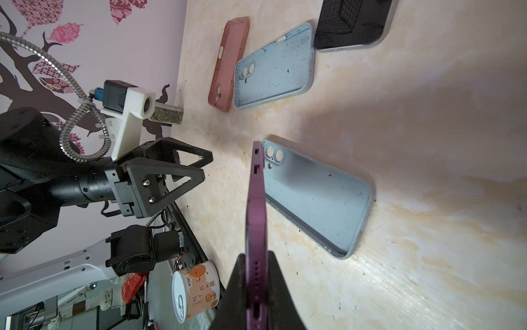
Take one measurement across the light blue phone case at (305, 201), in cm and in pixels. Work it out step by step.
Actual size ~ 7.3 cm
Opposite edges: (296, 225), (321, 163)
Size in pixels = sqrt((321 - 296)**2 + (225 - 163)**2) = 67 px
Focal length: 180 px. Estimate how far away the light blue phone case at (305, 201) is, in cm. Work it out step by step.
Depth = focal length * actual size / size in pixels = 180 * 7.3 / 67 = 19.6 cm
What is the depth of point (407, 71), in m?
0.143
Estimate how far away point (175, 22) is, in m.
0.614
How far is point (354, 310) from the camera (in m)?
0.164
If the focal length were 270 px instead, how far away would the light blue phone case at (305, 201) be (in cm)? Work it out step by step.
Depth = focal length * actual size / size in pixels = 270 * 7.3 / 67 = 29.4 cm
